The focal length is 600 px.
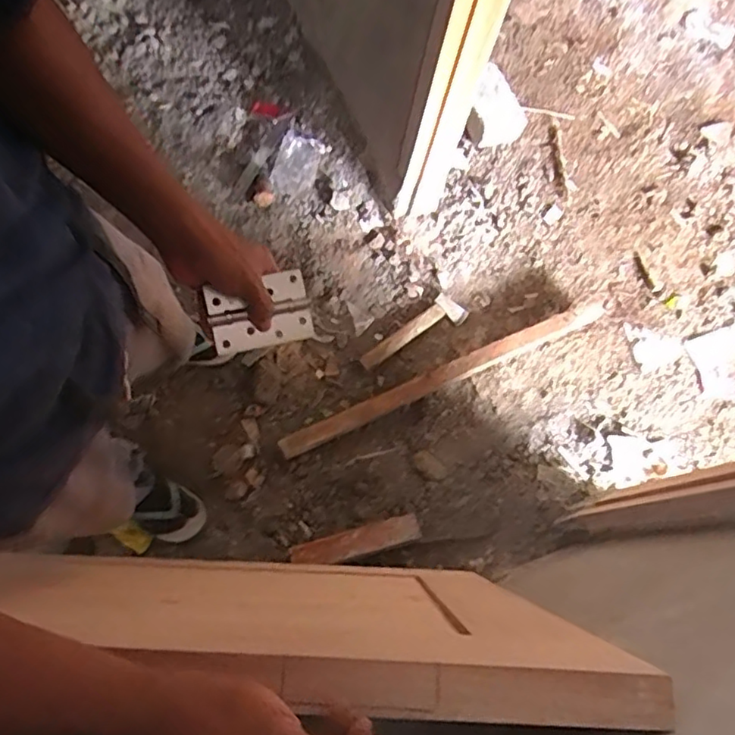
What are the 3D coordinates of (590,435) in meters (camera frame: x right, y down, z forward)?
(0.522, 0.159, 1.412)

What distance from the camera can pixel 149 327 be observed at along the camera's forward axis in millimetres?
771

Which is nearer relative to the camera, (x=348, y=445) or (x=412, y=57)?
(x=412, y=57)

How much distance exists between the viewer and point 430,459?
138.2 cm

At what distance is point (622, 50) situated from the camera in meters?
1.755

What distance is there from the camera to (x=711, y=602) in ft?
1.972

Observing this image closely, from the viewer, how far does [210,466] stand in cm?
131.2

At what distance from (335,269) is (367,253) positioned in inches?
3.53

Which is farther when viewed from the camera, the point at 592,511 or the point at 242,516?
the point at 242,516

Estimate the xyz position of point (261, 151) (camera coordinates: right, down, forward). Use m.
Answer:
(-0.265, -0.540, 1.514)

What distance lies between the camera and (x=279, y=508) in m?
1.319

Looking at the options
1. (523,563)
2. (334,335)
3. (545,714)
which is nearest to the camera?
(545,714)

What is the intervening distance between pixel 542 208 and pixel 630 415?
0.580m

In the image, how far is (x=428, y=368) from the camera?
1.449 meters

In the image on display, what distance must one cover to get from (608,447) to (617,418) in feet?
0.274

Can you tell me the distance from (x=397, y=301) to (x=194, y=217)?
97.4cm

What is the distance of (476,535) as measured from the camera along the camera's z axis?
51.57 inches

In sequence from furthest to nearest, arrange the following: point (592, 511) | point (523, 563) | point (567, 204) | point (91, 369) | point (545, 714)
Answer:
point (567, 204), point (523, 563), point (592, 511), point (91, 369), point (545, 714)

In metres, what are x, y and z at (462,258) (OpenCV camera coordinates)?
(0.238, -0.273, 1.514)

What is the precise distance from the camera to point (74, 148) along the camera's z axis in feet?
1.563

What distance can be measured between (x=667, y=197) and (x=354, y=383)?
1.033 m

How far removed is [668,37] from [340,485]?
63.79 inches

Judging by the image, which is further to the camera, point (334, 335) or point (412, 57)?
point (334, 335)
